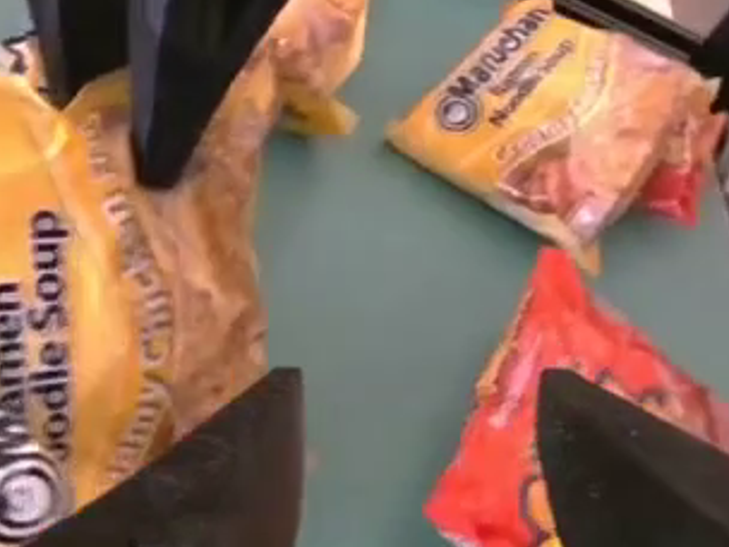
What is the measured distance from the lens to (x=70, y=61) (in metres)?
0.203

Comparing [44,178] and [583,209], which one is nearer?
[44,178]

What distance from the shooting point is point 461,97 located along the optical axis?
37.9 cm

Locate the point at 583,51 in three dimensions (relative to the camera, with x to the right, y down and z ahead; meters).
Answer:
(0.110, -0.111, 0.390)

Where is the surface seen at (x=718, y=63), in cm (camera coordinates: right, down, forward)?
(24.7, -14.7, 54.2)

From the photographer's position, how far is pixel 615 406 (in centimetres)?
9.2

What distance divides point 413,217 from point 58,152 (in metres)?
0.200

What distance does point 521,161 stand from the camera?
36.1 centimetres

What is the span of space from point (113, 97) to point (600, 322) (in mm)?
181

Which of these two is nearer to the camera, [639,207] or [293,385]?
[293,385]

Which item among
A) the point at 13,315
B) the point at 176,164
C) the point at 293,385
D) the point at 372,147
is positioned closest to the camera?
the point at 293,385

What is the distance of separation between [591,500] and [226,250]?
0.145 metres

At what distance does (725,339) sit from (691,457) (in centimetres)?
33.3

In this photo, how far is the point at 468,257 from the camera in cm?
34.6

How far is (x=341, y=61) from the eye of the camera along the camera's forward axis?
0.343 meters

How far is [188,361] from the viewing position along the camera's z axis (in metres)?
0.196

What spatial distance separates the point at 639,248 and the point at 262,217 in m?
0.203

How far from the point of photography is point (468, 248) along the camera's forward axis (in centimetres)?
35.0

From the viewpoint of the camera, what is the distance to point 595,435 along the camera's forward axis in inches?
3.38

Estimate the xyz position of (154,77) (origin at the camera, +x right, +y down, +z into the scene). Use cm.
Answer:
(-5.0, -4.6, 18.3)

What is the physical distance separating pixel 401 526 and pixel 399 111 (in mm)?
222

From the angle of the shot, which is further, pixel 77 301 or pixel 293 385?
pixel 77 301

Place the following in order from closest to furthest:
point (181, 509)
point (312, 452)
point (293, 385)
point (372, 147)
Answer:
point (181, 509), point (293, 385), point (312, 452), point (372, 147)
